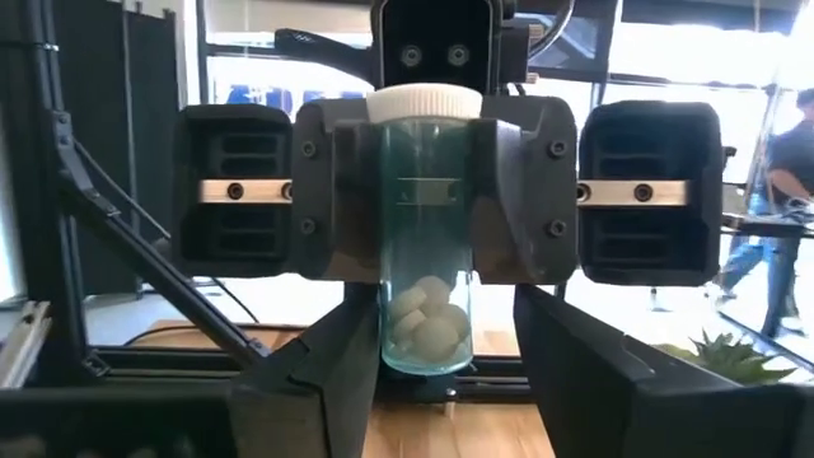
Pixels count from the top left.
Prompt: Distance and direction, both horizontal and vertical, from the gripper's aim to the teal-green bottle located at (425,229) in centimeters? Roughly is fine.
Response: 1 to the left, then 2 up

